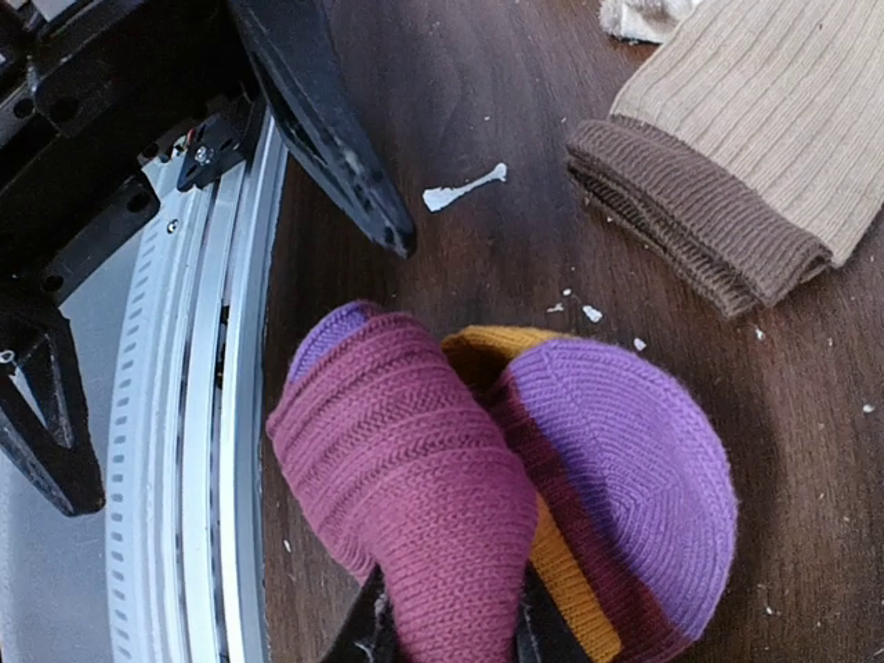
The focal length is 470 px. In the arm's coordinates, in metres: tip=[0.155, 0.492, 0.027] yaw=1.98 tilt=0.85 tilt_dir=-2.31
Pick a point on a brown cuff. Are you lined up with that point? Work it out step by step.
Brown cuff: pixel (723, 238)
Spot straight below the gripper: (486, 568)
Gap right in the picture ~ 0.065 m
Gap up in the picture ~ 0.067 m
Picture right, in the arm's axes = (cos(yaw), sin(yaw)) = (cos(1.98), sin(1.98)) = (-0.398, 0.917)
Picture up, in the arm's axes = (-sin(yaw), cos(yaw)) = (-0.917, -0.398)
Move = gap right * picture right + gap up * picture up = 0.065 * (-0.398, 0.917) + 0.067 * (-0.917, -0.398) = (-0.087, 0.033) m
Target = tip + move = (0.155, 0.492) + (-0.087, 0.033) = (0.068, 0.525) m
Length of the move = sqrt((-0.087)**2 + 0.033**2) = 0.093 m
Lined up (within 0.02 m)? 0.093 >= 0.02, so no
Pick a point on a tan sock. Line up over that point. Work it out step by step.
Tan sock: pixel (738, 151)
Spot straight below the gripper: (486, 568)
Gap right in the picture ~ 0.077 m
Gap up in the picture ~ 0.091 m
Picture right, in the arm's axes = (cos(yaw), sin(yaw)) = (cos(1.98), sin(1.98)) = (-0.398, 0.917)
Picture up, in the arm's axes = (-sin(yaw), cos(yaw)) = (-0.917, -0.398)
Move = gap right * picture right + gap up * picture up = 0.077 * (-0.398, 0.917) + 0.091 * (-0.917, -0.398) = (-0.114, 0.034) m
Target = tip + move = (0.155, 0.492) + (-0.114, 0.034) = (0.041, 0.526) m
Length of the move = sqrt((-0.114)**2 + 0.034**2) = 0.119 m
Lined up before moving (within 0.02 m)? 0.119 >= 0.02, so no
